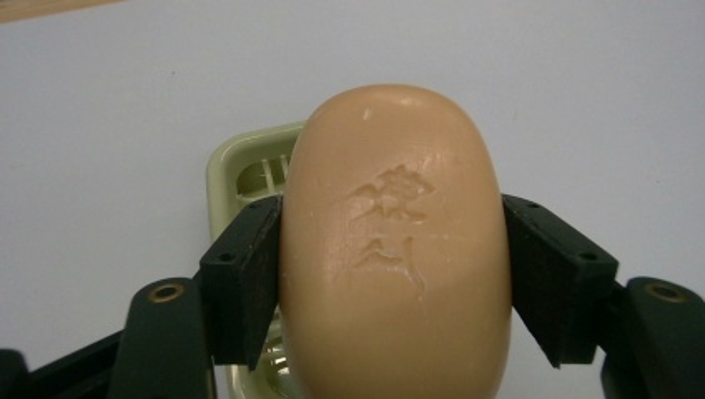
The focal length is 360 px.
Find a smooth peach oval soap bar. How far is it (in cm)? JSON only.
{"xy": [394, 298], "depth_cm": 7.1}
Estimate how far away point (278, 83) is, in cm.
22.5
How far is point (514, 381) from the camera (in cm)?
14.6
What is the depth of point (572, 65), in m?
0.234
